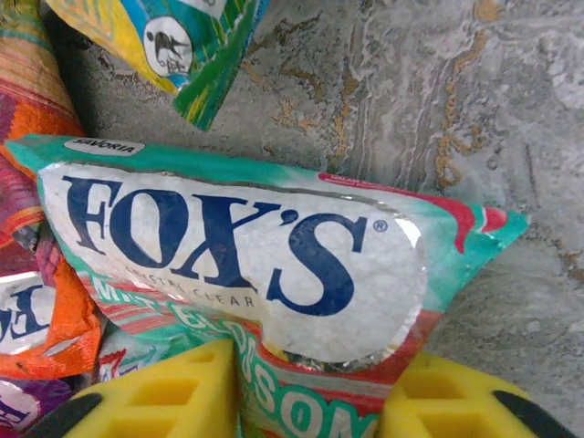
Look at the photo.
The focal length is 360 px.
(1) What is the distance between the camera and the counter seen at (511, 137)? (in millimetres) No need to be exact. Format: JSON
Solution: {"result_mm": 75}
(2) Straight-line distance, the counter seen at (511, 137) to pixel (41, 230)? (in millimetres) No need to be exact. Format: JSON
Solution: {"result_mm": 144}
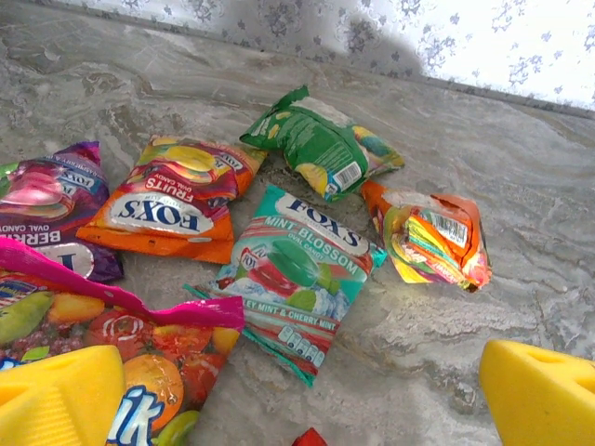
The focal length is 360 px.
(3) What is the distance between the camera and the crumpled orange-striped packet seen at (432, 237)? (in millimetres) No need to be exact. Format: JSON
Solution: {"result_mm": 262}
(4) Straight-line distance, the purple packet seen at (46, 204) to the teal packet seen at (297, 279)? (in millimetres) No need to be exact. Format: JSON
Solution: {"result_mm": 230}
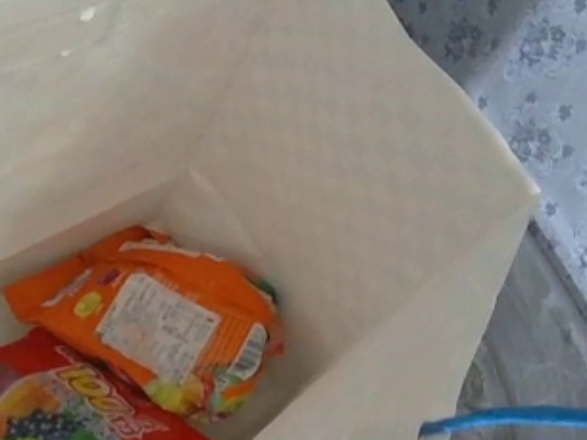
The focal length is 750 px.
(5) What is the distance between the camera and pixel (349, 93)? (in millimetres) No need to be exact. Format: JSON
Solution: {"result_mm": 339}
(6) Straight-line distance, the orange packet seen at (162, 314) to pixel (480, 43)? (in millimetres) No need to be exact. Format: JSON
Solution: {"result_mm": 421}
